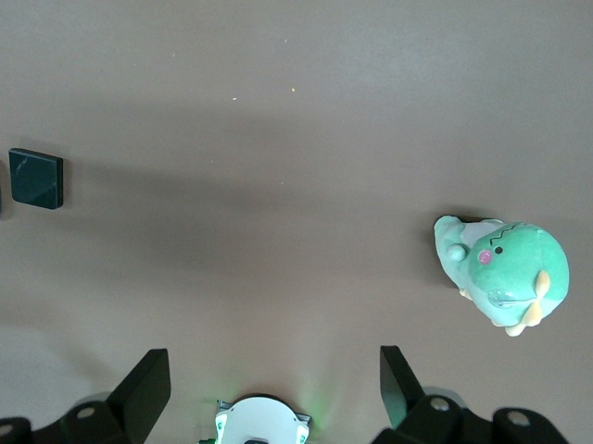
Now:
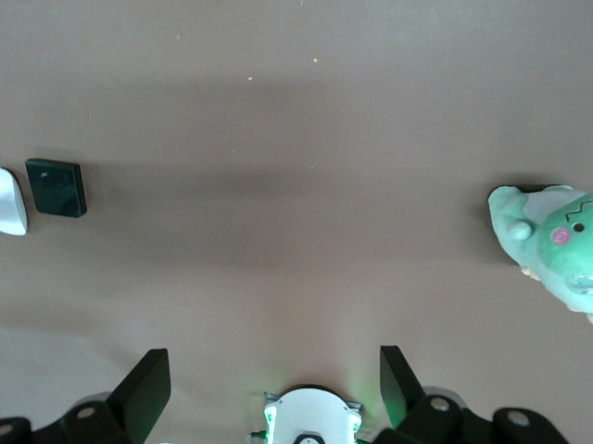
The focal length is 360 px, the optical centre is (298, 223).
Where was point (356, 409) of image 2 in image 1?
[305, 421]
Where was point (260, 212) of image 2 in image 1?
[231, 220]
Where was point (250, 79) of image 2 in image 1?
[234, 99]
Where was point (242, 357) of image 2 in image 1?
[198, 362]
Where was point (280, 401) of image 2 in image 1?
[231, 409]
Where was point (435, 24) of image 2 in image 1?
[395, 72]
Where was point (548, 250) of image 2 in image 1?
[475, 268]
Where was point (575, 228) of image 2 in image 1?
[496, 251]
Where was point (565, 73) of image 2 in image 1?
[498, 125]
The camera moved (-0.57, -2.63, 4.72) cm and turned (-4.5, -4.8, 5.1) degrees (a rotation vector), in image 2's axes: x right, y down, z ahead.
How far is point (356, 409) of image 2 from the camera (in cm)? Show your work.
Match in image 1: (305, 421)
Lens distortion: small
Corrected for the turn = (305, 421) rotated by (4.5, 4.8, -5.1) degrees = (350, 384)
Shift in y = 384 - 409 = -25 px
Pixels from centre = 384 - 223 = 161 px
Depth = (focal length * move down - pixels from centre * move ahead) / shift = (360 * (-2.63) - 161 * 4.72) / (-25) = (-946.8 - 759.92) / (-25) = -1706.72 / (-25) = 68.3 cm
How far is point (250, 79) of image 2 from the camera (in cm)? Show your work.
Match in image 1: (234, 99)
Lens distortion: small
Corrected for the turn = (234, 99) rotated by (4.5, 4.8, -5.1) degrees = (251, 73)
Shift in y = 73 - 79 = -6 px, too small to triangulate
Depth ~ 44.6 cm
